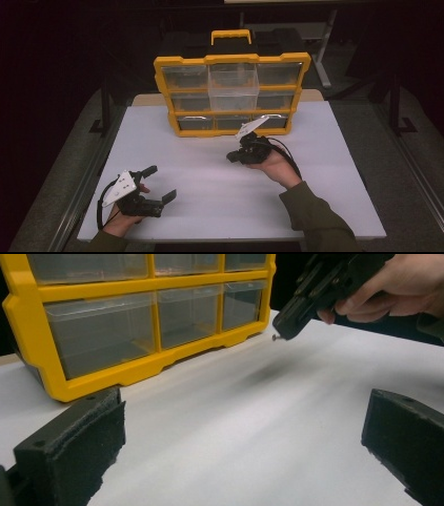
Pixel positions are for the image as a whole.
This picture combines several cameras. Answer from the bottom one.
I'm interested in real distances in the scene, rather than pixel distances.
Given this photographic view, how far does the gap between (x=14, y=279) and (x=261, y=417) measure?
0.815ft

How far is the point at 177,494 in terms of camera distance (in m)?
0.178

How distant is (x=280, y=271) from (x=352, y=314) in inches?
15.04

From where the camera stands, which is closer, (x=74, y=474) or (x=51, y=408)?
(x=74, y=474)

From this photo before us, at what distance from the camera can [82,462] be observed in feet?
0.219

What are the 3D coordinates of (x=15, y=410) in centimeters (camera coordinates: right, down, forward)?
(-21.4, 3.2, 25.1)

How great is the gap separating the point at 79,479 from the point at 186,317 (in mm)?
308

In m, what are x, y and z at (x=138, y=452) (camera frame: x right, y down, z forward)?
(-0.072, 0.062, 0.211)

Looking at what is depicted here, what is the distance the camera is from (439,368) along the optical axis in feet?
1.276

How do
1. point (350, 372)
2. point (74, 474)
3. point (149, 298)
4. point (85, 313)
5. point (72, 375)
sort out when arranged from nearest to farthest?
point (74, 474) < point (85, 313) < point (72, 375) < point (149, 298) < point (350, 372)

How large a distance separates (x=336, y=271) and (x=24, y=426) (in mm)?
337

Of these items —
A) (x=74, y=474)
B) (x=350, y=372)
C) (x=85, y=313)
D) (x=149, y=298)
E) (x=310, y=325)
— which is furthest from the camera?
(x=310, y=325)

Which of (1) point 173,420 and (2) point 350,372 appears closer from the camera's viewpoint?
(1) point 173,420

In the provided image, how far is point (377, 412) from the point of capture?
0.071m

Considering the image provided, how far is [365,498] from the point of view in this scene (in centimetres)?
18.2

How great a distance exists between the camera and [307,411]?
275 millimetres

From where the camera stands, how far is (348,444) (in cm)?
23.1

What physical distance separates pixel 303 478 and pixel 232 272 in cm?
31.2

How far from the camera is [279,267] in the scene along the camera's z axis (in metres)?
0.617

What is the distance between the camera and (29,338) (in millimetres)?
212

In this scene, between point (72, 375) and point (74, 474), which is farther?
point (72, 375)

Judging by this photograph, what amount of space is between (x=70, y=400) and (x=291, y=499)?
0.235 meters

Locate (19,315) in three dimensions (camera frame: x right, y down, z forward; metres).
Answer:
(-0.167, -0.053, 0.201)
